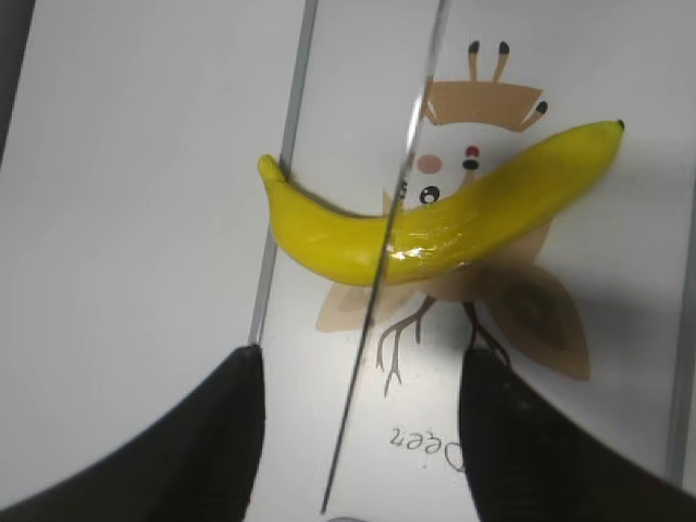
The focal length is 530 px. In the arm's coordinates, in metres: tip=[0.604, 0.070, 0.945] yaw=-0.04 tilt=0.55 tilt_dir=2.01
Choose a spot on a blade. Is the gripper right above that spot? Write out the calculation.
Blade: pixel (405, 162)
Where the gripper would land: (441, 346)
Offset right in the image: about -0.019 m
Offset up in the image: about 0.098 m
Image right, in the arm's axes = (cos(yaw), sin(yaw)) = (cos(-0.04), sin(-0.04)) = (0.999, -0.040)
Image up, in the arm's axes = (-sin(yaw), cos(yaw)) = (0.040, 0.999)
Move = offset right * image right + offset up * image up = -0.019 * (0.999, -0.040) + 0.098 * (0.040, 0.999) = (-0.015, 0.099) m
Goal = tip + move = (0.604, 0.070) + (-0.015, 0.099) = (0.589, 0.169) m
Distance to move = sqrt((-0.015)^2 + 0.099^2) = 0.100 m
Lined up (within 0.02 m)? 0.100 >= 0.02, so no
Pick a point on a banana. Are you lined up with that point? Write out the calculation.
Banana: pixel (440, 236)
Where the gripper would land: (441, 346)
Offset right in the image: about 0.004 m
Offset up in the image: about 0.052 m
Image right, in the arm's axes = (cos(yaw), sin(yaw)) = (cos(-0.04), sin(-0.04)) = (0.999, -0.040)
Image up, in the arm's axes = (-sin(yaw), cos(yaw)) = (0.040, 0.999)
Move = offset right * image right + offset up * image up = 0.004 * (0.999, -0.040) + 0.052 * (0.040, 0.999) = (0.006, 0.052) m
Goal = tip + move = (0.604, 0.070) + (0.006, 0.052) = (0.610, 0.122) m
Distance to move = sqrt(0.006^2 + 0.052^2) = 0.052 m
Lined up (within 0.02 m)? 0.052 >= 0.02, so no
